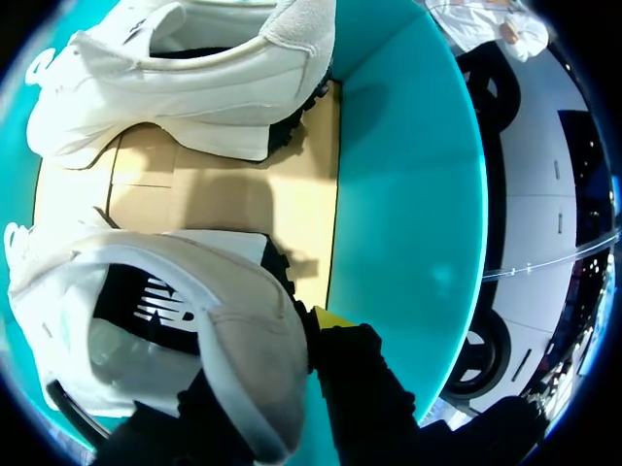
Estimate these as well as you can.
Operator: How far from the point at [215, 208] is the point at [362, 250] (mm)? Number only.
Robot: 118
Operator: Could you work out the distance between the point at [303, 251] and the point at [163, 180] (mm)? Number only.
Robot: 136
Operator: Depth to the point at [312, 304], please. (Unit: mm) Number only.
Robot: 184
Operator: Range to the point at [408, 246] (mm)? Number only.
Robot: 105
